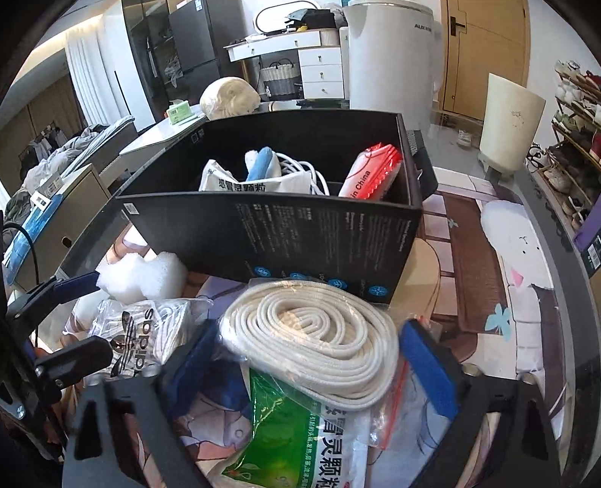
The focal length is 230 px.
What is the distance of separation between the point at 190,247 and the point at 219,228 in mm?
39

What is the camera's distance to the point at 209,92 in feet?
1.253

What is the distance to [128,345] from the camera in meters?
0.100

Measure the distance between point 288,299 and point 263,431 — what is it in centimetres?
6.4

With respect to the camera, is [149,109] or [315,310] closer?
[315,310]

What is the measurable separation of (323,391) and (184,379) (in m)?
0.055

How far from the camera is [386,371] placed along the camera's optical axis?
0.085 meters

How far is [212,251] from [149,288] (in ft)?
0.185

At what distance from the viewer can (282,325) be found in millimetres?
96

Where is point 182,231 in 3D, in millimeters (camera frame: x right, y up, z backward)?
(-69, 8, -123)

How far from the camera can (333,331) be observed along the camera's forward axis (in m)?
0.097

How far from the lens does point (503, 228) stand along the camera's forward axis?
0.152m

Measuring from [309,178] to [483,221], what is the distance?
6.29 inches

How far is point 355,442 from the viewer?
0.075 meters

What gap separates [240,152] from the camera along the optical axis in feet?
0.675

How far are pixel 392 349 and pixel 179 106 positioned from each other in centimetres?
130.4

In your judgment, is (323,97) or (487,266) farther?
(323,97)

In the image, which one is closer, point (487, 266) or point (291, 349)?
point (291, 349)

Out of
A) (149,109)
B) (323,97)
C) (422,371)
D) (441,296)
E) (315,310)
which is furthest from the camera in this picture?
(149,109)

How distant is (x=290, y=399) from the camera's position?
86mm

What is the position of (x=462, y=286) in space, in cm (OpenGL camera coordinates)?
(10.8, -2.7, -12.5)

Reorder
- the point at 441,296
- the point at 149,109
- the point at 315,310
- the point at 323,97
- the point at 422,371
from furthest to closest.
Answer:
the point at 149,109 > the point at 323,97 > the point at 441,296 > the point at 315,310 > the point at 422,371

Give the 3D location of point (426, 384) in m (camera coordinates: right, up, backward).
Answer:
(0.049, -0.055, -0.069)
